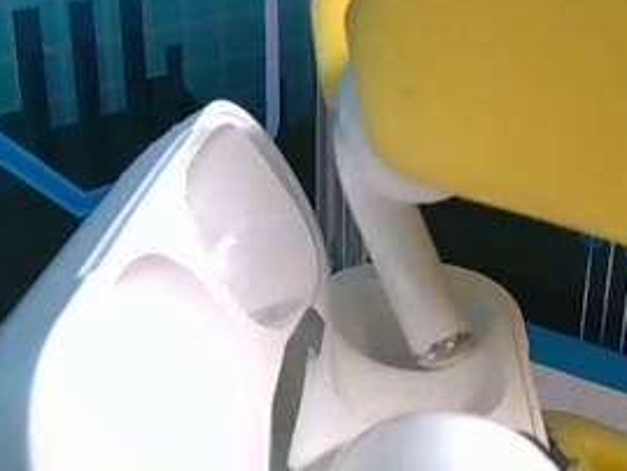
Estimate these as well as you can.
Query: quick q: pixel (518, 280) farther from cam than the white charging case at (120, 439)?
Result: yes
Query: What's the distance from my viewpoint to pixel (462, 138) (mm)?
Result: The camera is 63 mm from pixel (462, 138).
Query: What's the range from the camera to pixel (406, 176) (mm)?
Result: I'd say 68 mm.
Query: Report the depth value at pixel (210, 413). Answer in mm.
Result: Somewhere near 66 mm.
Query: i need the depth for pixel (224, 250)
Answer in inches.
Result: I'd estimate 3.1 in.
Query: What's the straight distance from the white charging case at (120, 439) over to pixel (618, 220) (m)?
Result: That's roughly 0.034 m.
